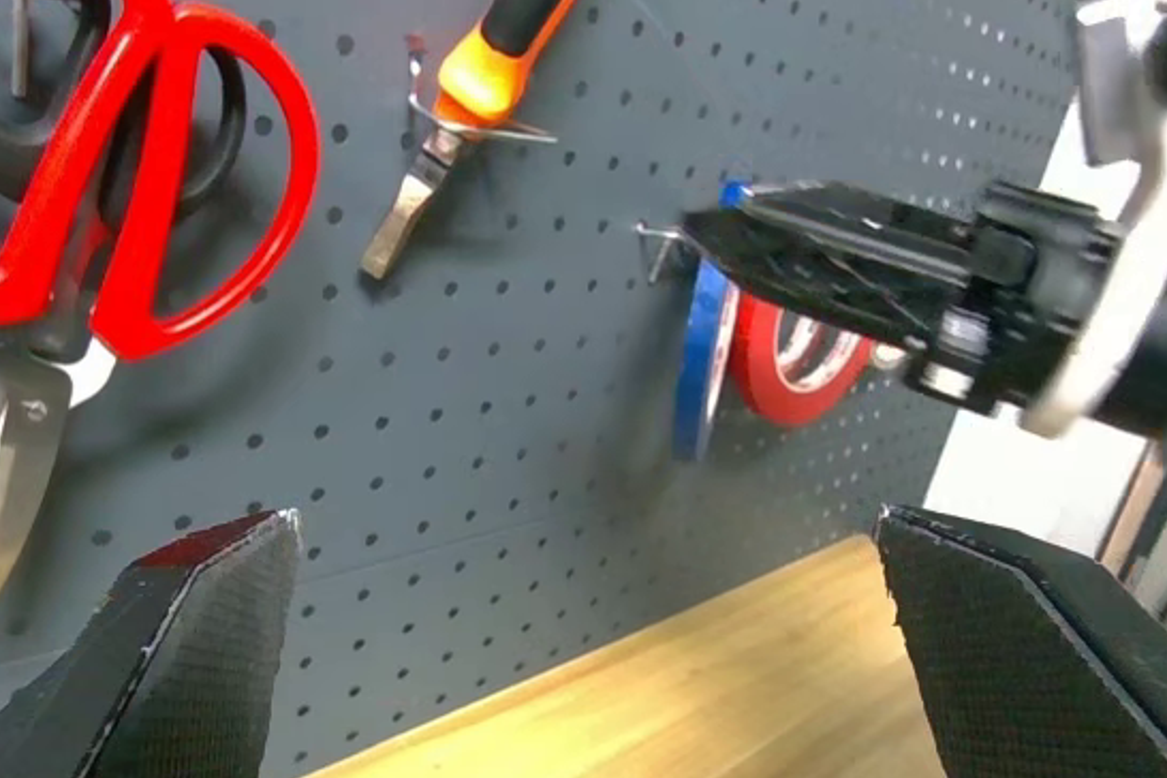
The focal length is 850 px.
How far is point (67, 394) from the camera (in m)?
0.213
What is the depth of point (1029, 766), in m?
0.074
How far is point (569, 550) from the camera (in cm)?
44.1
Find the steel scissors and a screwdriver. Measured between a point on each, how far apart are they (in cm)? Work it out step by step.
Steel scissors: pixel (50, 323), depth ≈ 20.0 cm
Screwdriver: pixel (481, 78), depth ≈ 25.3 cm
Gap in the image plane ≈ 13.1 cm
Depth gap = 25.3 - 20.0 = 5.3 cm
Total distance = √(gap in the image plane² + depth gap²) = √(13.1² + 5.3²) = 14.1 cm
